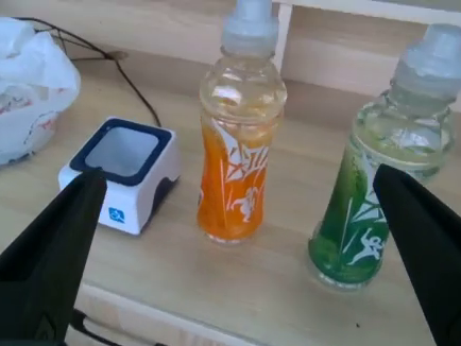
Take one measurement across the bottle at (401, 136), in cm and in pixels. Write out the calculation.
Actual size ~ 22.3 cm
Edges: (328, 283), (456, 26)
Apparent size = sqrt((456 - 328)**2 + (283 - 26)**2) = 287 px
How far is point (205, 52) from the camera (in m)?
0.69
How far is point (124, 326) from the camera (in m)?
0.37
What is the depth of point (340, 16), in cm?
54.5
